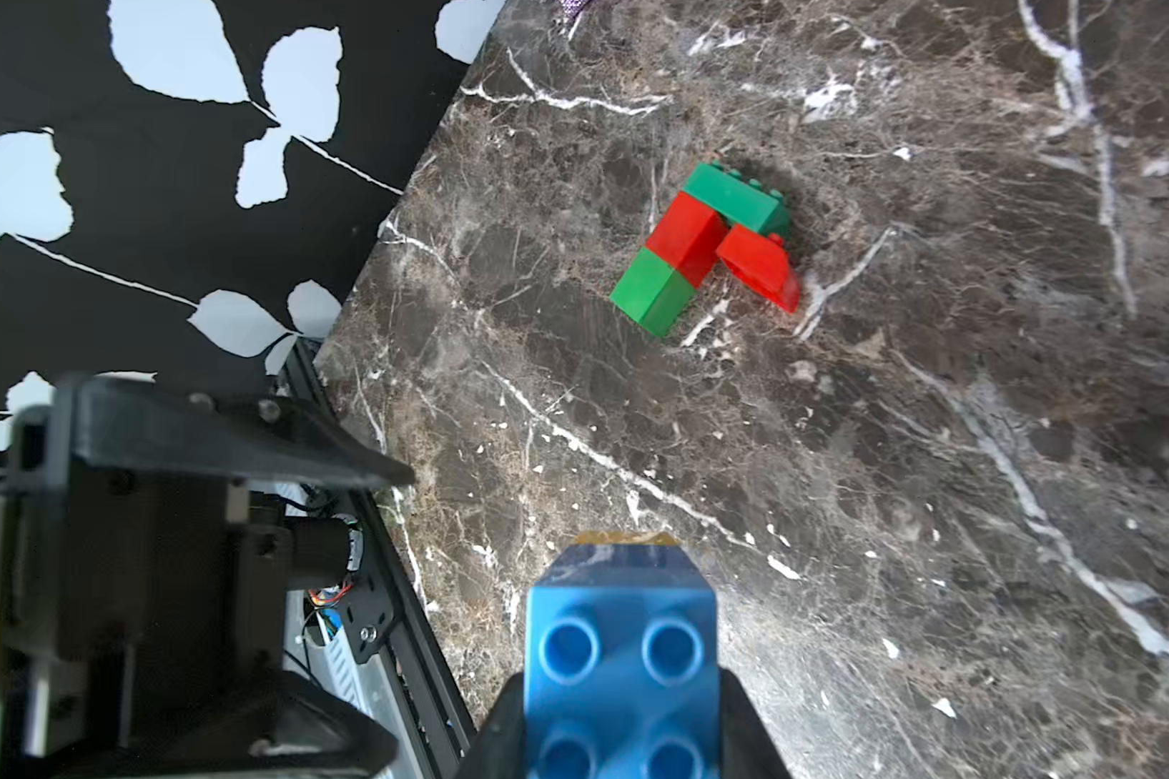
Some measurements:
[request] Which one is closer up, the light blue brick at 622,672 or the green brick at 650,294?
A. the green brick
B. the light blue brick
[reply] B
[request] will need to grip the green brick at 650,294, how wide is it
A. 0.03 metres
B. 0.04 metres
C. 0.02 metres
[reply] B
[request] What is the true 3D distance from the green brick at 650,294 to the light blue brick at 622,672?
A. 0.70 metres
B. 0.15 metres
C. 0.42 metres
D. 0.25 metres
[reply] D
